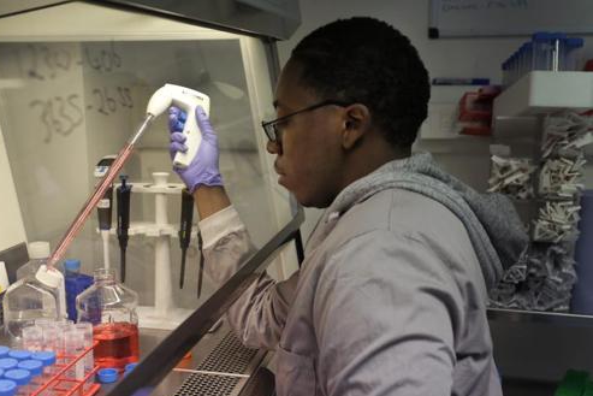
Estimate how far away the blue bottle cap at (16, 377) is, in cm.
76.6
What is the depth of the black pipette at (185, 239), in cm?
147.9
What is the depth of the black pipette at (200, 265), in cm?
144.9
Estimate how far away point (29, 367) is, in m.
0.801
